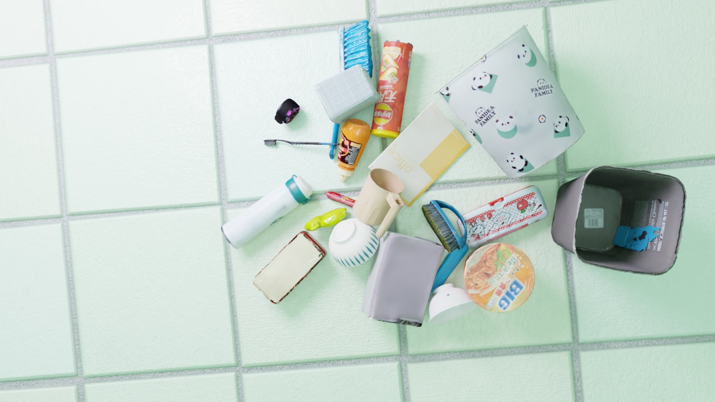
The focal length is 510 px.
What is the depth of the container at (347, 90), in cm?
112.9
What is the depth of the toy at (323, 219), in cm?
118.8
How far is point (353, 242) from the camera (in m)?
1.125
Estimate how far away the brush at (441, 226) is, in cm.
115.4
